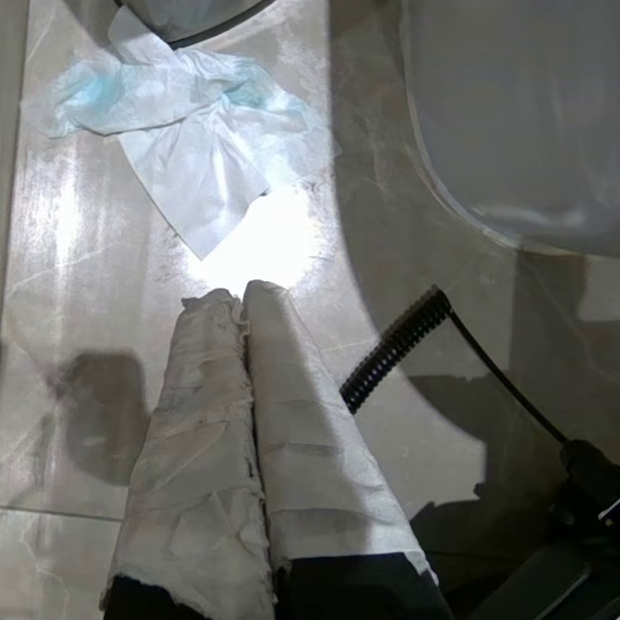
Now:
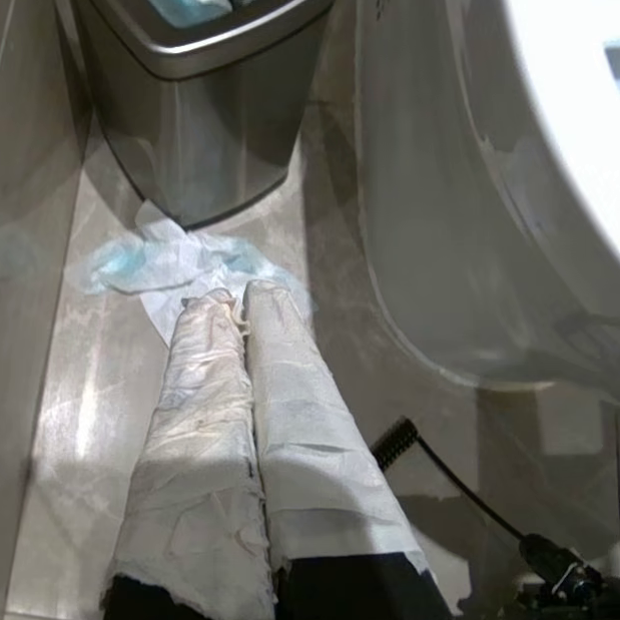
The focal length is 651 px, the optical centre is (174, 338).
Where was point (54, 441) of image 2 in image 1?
[25, 319]
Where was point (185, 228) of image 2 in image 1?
[174, 45]
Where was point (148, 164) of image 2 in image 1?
out of view
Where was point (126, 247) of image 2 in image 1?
[99, 73]
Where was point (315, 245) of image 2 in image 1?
[340, 66]
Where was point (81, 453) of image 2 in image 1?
[58, 334]
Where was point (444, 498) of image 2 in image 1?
[472, 378]
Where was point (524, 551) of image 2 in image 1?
[566, 459]
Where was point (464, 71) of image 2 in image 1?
out of view
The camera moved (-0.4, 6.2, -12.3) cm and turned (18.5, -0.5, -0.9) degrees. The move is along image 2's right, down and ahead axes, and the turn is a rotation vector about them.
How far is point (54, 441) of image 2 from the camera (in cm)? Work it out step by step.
Same point in image 1: (25, 319)
Lens distortion: small
Without the rotation = (25, 319) rotated by (-18.5, 0.5, 0.9) degrees = (23, 532)
Shift in y = 532 - 441 = 91 px
Pixels from centre = 532 - 338 = 194 px
Depth = (focal length × move down - pixels from centre × move ahead) / shift = (651 × 6.2 - 194 × (-12.3)) / 91 = (4036.2 - (-2386.2)) / 91 = 6422.4 / 91 = 70.6 cm
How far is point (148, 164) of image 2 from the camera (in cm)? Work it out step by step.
Same point in image 1: out of view, so can't triangulate
Estimated depth ≈ 66.0 cm
